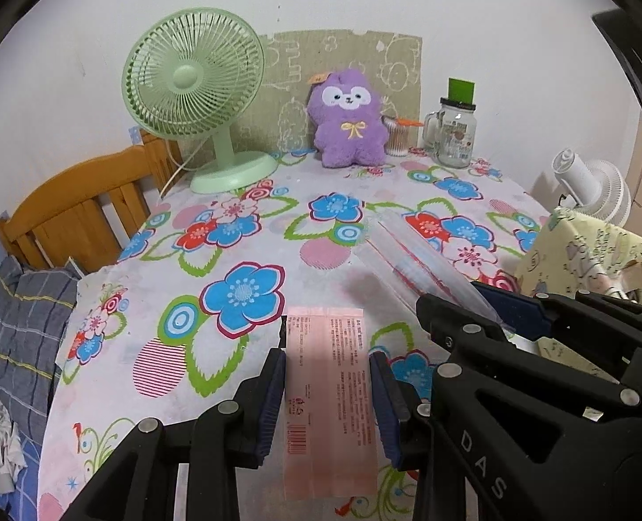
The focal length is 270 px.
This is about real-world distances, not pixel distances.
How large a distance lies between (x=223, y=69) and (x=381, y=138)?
29.8 cm

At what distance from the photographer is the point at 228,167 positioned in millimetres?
467

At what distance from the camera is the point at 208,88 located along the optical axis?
29.6cm

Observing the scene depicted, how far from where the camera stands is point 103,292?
0.262 metres

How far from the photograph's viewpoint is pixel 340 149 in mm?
453

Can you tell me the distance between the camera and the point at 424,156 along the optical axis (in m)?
0.530

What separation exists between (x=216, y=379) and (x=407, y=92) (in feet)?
2.083

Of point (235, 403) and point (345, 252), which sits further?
point (345, 252)

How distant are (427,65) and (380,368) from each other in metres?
0.643

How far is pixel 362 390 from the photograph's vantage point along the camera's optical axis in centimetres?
10.6

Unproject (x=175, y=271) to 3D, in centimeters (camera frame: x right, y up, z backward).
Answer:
(-16.6, -1.0, -28.0)

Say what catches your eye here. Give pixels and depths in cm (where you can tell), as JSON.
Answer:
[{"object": "flat pink packet", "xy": [329, 393], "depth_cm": 10.5}, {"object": "glass jar mug", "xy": [455, 133]}, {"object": "green desk fan", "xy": [198, 97], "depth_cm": 30.1}, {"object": "purple plush toy", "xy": [349, 119], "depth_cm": 43.6}, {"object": "flowered tablecloth", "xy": [234, 252], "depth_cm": 29.9}, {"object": "clear packet", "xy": [411, 256]}]

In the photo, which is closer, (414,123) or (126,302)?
(126,302)

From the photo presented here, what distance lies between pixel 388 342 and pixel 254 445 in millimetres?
153

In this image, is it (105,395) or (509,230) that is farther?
(509,230)

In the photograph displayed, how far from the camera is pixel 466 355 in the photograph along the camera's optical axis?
74mm

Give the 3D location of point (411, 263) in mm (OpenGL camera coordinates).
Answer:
(50, -1, -146)

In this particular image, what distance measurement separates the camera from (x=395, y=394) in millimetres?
78
